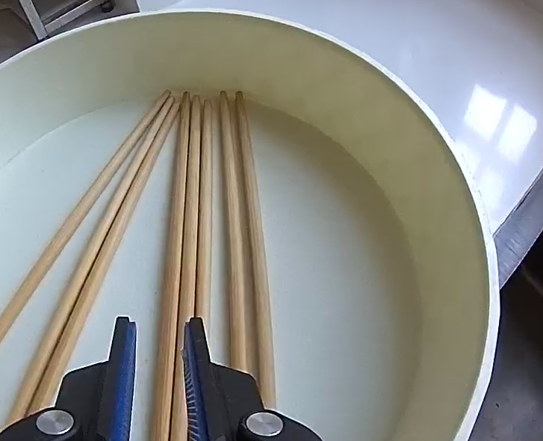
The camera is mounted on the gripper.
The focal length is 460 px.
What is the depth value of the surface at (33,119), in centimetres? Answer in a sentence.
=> It's about 25.2 cm away.
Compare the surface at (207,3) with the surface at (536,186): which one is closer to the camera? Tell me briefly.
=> The surface at (536,186).
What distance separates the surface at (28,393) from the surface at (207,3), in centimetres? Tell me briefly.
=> roughly 35.3 cm
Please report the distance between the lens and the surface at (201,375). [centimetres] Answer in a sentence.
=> I'd estimate 9.4 cm.
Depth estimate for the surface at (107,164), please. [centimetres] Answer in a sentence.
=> That's 24.6 cm.
